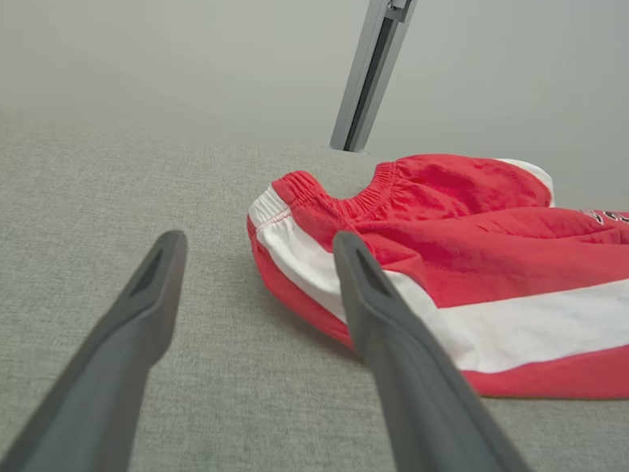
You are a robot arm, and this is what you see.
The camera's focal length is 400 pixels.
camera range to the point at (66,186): 0.258 m.
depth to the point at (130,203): 0.257 m.
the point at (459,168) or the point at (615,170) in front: The point at (459,168).
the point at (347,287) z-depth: 0.092 m.
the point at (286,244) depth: 0.185 m.
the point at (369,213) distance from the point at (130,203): 0.163 m.
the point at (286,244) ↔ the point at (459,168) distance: 0.185 m.
